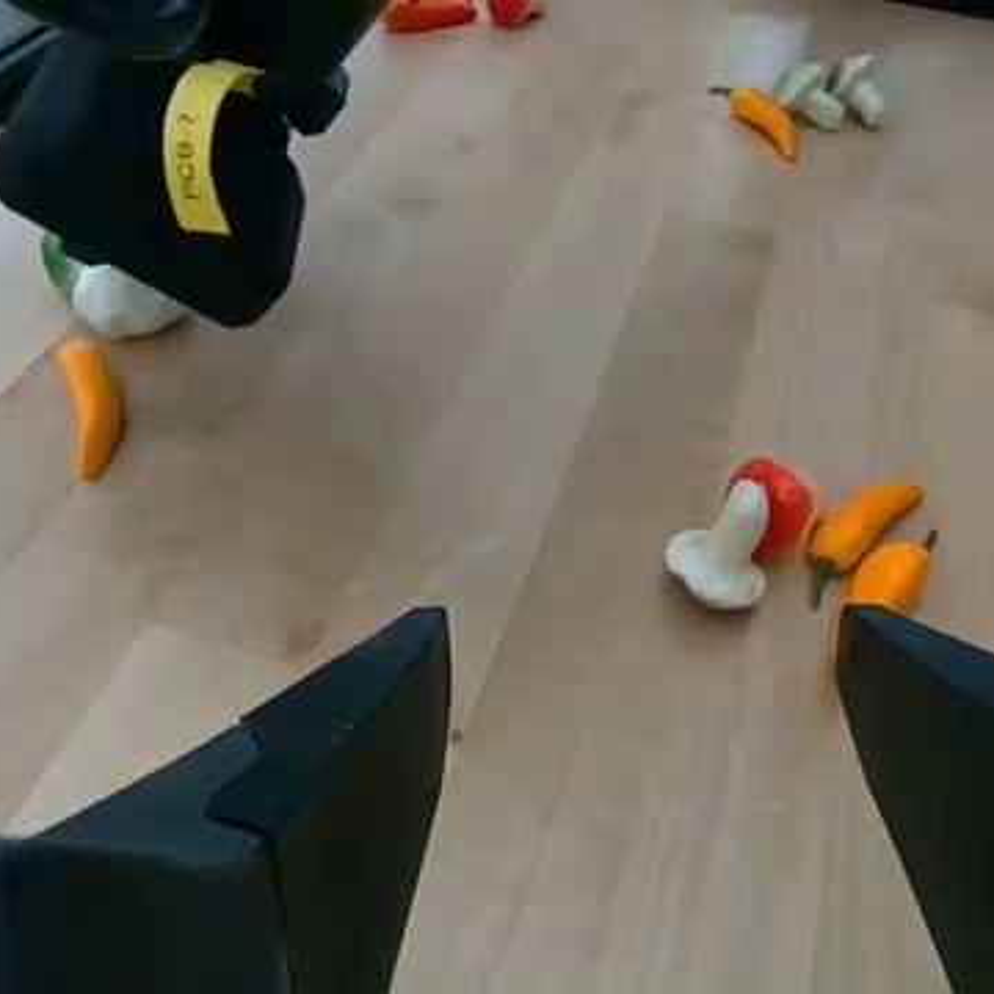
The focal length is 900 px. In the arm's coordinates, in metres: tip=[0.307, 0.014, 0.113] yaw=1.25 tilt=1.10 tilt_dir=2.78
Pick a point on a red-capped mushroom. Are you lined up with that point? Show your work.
Red-capped mushroom: at (735, 531)
Going straight down, the gripper lands at: (558, 958)
Gap right in the picture ≈ 0.046 m
Gap up in the picture ≈ 0.103 m
Picture right, in the arm's axes = (cos(yaw), sin(yaw)) = (cos(1.25), sin(1.25)) = (0.315, 0.949)
Picture up, in the arm's axes = (-sin(yaw), cos(yaw)) = (-0.949, 0.315)
Move = gap right · picture right + gap up · picture up = 0.046 · (0.315, 0.949) + 0.103 · (-0.949, 0.315) = (-0.083, 0.076) m
Goal = tip + move = (0.307, 0.014) + (-0.083, 0.076) = (0.224, 0.090) m
Distance to move = √((-0.083)² + 0.076²) = 0.113 m
Lined up (within 0.02 m)? 0.113 ≥ 0.02, so no
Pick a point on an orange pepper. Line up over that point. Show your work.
Orange pepper: at (86, 407)
Going straight down, the gripper lands at: (558, 958)
Gap right in the picture ≈ -0.151 m
Gap up in the picture ≈ 0.152 m
Picture right, in the arm's axes = (cos(yaw), sin(yaw)) = (cos(1.25), sin(1.25)) = (0.315, 0.949)
Picture up, in the arm's axes = (-sin(yaw), cos(yaw)) = (-0.949, 0.315)
Move = gap right · picture right + gap up · picture up = -0.151 · (0.315, 0.949) + 0.152 · (-0.949, 0.315) = (-0.192, -0.095) m
Goal = tip + move = (0.307, 0.014) + (-0.192, -0.095) = (0.115, -0.081) m
Distance to move = √((-0.192)² + (-0.095)²) = 0.214 m
Lined up before moving (within 0.02 m)? 0.214 ≥ 0.02, so no
